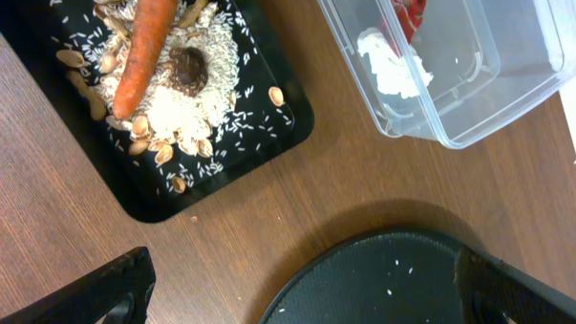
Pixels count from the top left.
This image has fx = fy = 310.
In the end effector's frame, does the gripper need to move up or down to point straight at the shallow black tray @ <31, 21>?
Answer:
up
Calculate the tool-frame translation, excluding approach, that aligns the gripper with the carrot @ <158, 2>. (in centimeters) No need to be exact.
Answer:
12 centimeters to the left, then 7 centimeters up
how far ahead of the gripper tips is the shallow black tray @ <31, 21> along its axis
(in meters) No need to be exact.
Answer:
0.21 meters
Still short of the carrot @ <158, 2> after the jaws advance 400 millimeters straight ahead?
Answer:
no
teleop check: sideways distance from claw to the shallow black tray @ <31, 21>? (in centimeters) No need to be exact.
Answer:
23 centimeters to the left
